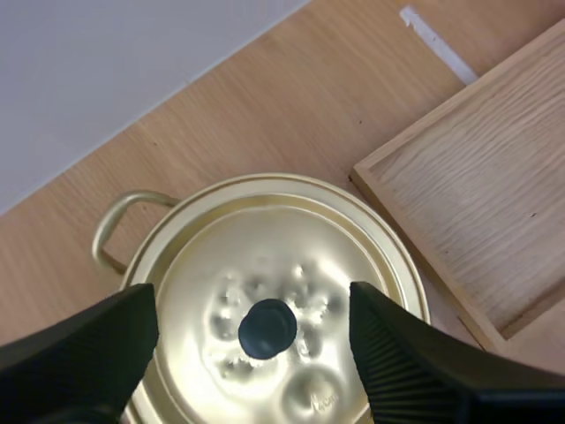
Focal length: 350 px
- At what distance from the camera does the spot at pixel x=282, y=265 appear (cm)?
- about 18.9 cm
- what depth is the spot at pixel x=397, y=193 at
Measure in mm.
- about 257 mm
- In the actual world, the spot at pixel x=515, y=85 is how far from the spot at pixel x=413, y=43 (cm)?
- about 8.6 cm
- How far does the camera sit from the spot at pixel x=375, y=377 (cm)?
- about 9.0 cm
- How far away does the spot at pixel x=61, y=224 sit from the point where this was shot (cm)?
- about 28.0 cm
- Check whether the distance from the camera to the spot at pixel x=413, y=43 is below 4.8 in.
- no
